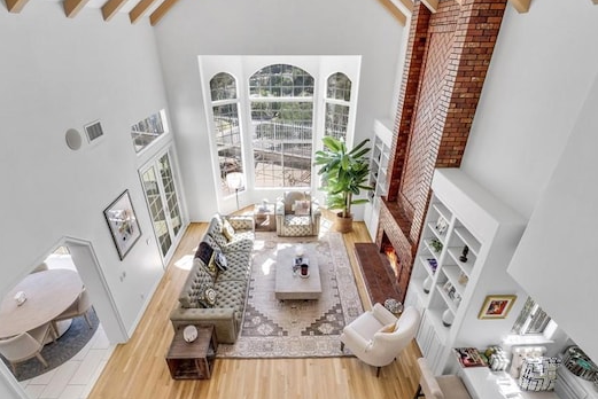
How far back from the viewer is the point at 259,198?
9.13 metres

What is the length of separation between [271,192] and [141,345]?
505cm

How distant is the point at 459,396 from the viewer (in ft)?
12.5

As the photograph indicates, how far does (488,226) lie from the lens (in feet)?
10.9

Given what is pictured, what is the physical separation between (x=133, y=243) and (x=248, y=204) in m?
4.06

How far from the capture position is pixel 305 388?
4474 millimetres

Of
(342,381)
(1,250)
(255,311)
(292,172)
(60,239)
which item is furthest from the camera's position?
(292,172)

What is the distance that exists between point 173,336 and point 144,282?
130cm

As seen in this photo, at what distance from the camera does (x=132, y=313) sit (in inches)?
208

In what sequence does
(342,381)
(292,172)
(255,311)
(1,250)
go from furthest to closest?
(292,172)
(255,311)
(342,381)
(1,250)

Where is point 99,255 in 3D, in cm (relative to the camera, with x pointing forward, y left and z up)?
(438, 282, -78)

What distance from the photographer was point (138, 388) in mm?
4429

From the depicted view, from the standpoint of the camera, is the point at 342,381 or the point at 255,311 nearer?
the point at 342,381

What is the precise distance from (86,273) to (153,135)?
3.12 m

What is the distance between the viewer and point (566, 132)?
2812mm

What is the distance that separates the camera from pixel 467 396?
12.6 feet

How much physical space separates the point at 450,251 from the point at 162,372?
4457 millimetres

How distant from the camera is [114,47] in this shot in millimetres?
4895

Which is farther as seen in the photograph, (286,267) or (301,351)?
(286,267)

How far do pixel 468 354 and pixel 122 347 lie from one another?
507 cm

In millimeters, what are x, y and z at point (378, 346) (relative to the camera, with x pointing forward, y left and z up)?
(4270, -1054, -1978)

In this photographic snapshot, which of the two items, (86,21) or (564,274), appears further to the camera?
(86,21)

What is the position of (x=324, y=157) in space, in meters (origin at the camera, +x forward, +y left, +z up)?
(7.24, -0.56, 0.96)
